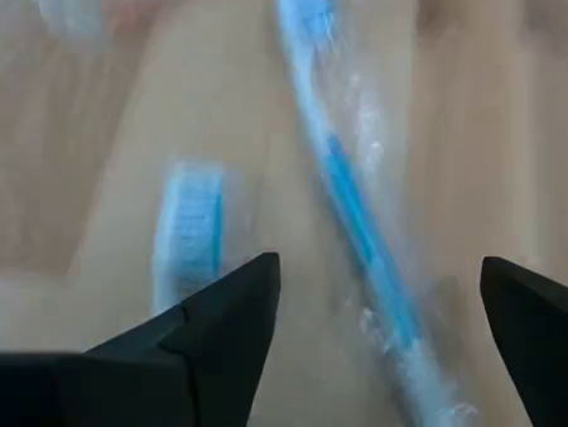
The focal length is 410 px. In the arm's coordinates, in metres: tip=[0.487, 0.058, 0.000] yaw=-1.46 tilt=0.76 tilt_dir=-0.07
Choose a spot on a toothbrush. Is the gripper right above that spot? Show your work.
Toothbrush: at (306, 9)
Spot straight below the gripper: (375, 277)
Gap right in the image: about -0.024 m
Gap up in the image: about 0.091 m
Image right, in the arm's axes = (cos(yaw), sin(yaw)) = (cos(-1.46), sin(-1.46)) = (0.111, -0.994)
Image up, in the arm's axes = (-sin(yaw), cos(yaw)) = (0.994, 0.111)
Move = gap right * image right + gap up * image up = -0.024 * (0.111, -0.994) + 0.091 * (0.994, 0.111) = (0.088, 0.034) m
Goal = tip + move = (0.487, 0.058) + (0.088, 0.034) = (0.575, 0.092) m
Distance to move = sqrt(0.088^2 + 0.034^2) = 0.094 m
Lined up (within 0.02 m)? 0.094 >= 0.02, so no
